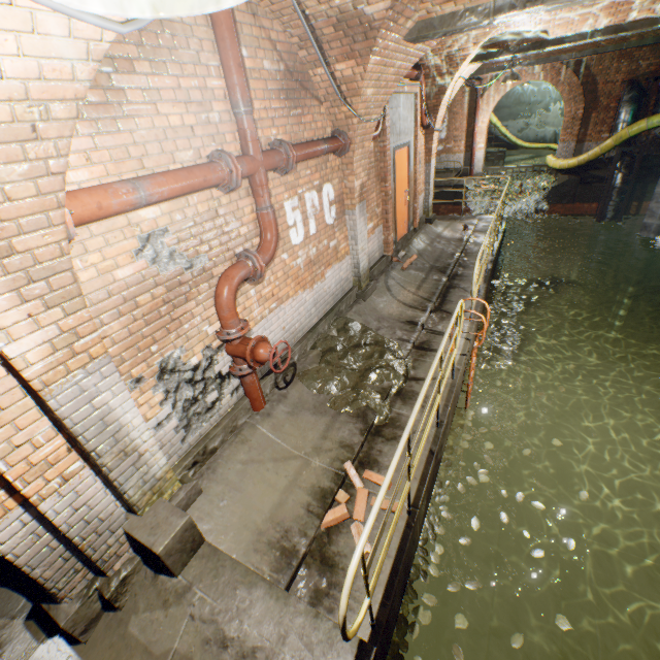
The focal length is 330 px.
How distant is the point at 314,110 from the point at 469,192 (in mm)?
13721

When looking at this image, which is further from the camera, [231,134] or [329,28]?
[329,28]

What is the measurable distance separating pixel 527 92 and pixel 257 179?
2650 cm

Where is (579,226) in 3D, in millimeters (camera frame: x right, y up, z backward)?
(11073, 4608, -14672)

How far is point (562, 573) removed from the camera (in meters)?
7.04

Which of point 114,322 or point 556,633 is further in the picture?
point 556,633

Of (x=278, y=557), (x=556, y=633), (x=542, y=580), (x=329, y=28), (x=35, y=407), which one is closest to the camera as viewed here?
(x=35, y=407)

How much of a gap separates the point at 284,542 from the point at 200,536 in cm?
79

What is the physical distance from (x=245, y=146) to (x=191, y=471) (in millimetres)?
3508

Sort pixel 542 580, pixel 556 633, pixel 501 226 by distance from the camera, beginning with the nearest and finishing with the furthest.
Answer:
pixel 556 633 → pixel 542 580 → pixel 501 226

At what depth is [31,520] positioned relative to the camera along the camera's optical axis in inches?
96.4

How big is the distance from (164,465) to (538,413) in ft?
36.5

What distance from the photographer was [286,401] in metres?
4.52

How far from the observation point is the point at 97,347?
2408mm

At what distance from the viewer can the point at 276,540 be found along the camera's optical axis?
10.6 ft

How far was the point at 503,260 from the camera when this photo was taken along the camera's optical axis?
1139 cm

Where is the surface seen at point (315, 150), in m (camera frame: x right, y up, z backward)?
(-0.20, 2.42, -4.44)

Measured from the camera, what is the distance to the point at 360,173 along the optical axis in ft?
18.5

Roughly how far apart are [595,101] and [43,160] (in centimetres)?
1977

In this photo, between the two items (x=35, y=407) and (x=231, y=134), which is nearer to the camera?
(x=35, y=407)

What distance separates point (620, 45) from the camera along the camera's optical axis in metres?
9.80

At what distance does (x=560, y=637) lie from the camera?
20.2ft

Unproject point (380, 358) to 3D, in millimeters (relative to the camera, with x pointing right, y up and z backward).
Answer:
(811, -460, -5352)
